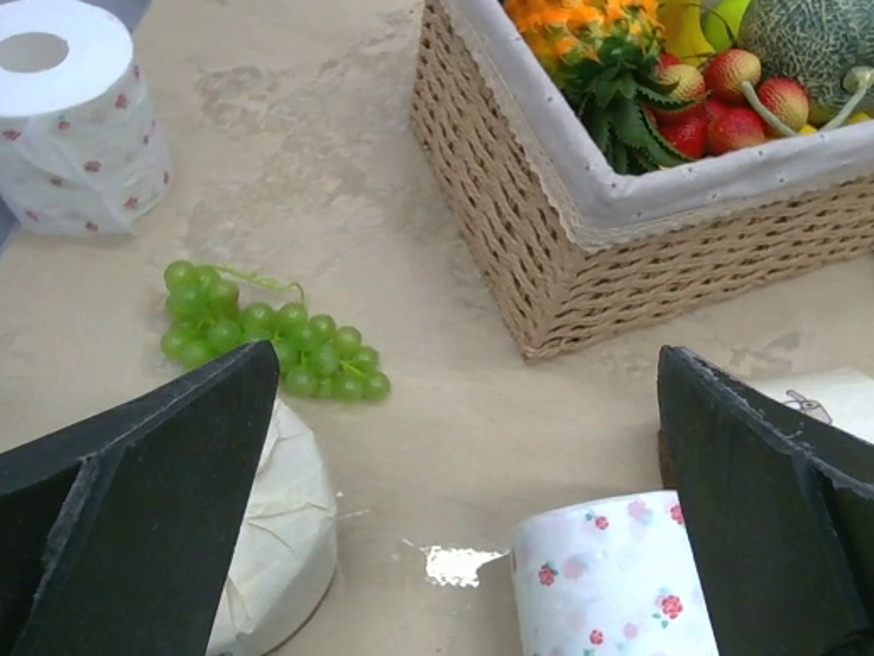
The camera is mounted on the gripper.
When adding a border on one side to centre the paper towel roll at (53, 110), which side gets the border, left or right?
1: left
2: right
1: left
If you extend the line from the paper towel roll at (53, 110) through the cream-wrapped roll at (281, 570) beyond the cream-wrapped roll at (281, 570), does it keep heading left or right horizontally?
1: left
2: right
2: right
Which side edge, left or right, could the cream-wrapped roll at (281, 570) reach only after the longer sideways trip?
1: left
2: right
2: right
